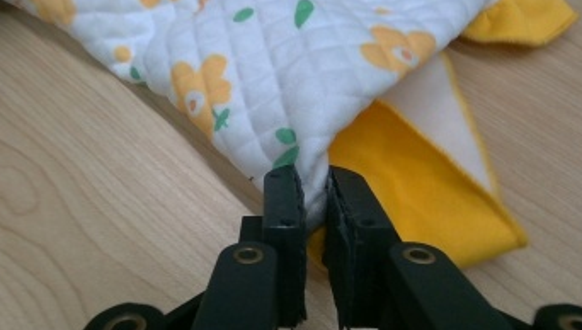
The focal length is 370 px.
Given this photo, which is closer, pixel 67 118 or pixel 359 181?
pixel 359 181

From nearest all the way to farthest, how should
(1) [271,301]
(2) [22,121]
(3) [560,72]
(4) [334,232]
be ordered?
(1) [271,301], (4) [334,232], (2) [22,121], (3) [560,72]

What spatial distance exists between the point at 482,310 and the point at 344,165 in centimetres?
6.4

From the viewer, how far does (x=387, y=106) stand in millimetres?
115

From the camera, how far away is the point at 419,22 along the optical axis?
12.1 cm

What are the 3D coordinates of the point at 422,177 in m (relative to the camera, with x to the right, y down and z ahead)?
(0.038, 0.004, 0.108)

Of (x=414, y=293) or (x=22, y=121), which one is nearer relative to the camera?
(x=414, y=293)

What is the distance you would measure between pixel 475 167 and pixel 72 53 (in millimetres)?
173

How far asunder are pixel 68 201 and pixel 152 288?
0.147 ft

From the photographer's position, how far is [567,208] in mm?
134

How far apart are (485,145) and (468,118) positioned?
1.3 centimetres

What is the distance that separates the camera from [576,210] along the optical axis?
5.27 inches

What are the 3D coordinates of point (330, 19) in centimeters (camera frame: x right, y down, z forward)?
(1.2, -4.3, 11.2)

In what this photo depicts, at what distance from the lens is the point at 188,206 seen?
12.7 cm

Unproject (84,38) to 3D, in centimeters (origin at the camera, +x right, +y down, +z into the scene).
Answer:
(-8.6, -5.3, 15.2)

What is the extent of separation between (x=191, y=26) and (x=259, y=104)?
5.4cm

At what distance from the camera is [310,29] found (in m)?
0.110

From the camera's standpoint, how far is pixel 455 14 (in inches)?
5.54

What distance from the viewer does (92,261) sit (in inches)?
4.52

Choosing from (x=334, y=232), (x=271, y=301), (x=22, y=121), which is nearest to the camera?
(x=271, y=301)

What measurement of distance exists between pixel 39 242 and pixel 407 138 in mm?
122

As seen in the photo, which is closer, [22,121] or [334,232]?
[334,232]

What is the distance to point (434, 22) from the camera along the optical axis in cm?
12.3
